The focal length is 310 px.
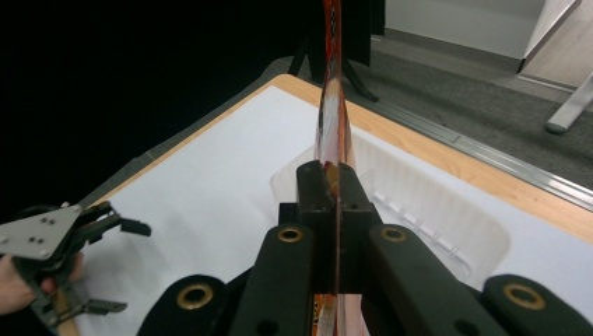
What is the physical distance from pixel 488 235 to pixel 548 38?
1859mm

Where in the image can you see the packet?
(333, 105)

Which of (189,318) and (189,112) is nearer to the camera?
(189,318)

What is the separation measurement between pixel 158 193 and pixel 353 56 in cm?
125.8

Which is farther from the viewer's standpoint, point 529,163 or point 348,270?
point 529,163

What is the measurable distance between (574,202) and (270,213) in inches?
45.21

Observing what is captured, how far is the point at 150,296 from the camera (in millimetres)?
404

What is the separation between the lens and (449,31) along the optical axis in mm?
1586

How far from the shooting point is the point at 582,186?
106.4 cm

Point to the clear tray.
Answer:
[427,210]

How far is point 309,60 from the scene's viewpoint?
1.653 meters

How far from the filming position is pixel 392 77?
163.8 centimetres

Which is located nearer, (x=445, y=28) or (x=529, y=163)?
(x=529, y=163)

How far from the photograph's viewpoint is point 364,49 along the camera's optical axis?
1.416 metres

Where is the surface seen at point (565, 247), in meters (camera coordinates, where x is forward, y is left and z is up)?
(0.346, -0.309, -0.091)

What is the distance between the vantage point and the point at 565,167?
112.5 centimetres

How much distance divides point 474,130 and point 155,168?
129.0 cm

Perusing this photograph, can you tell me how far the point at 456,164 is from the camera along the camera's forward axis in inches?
18.27

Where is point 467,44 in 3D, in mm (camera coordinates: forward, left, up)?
(1565, -891, 640)
